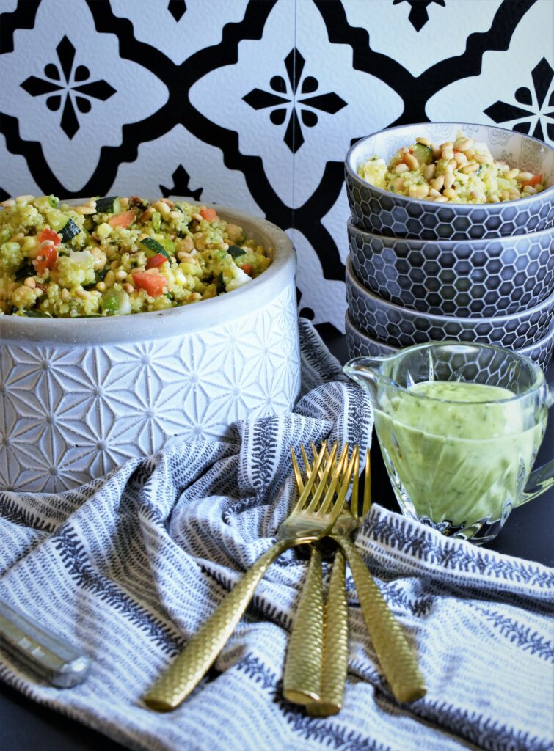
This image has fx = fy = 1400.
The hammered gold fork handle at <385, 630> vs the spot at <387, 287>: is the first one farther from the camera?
No
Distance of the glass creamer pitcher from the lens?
0.806 m
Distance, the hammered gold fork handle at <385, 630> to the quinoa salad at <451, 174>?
0.333 m
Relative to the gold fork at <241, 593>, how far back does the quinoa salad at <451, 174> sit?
0.168 m
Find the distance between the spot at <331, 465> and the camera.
0.874 m
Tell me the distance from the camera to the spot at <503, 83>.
1.031 m
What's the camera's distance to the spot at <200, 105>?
1.066 m
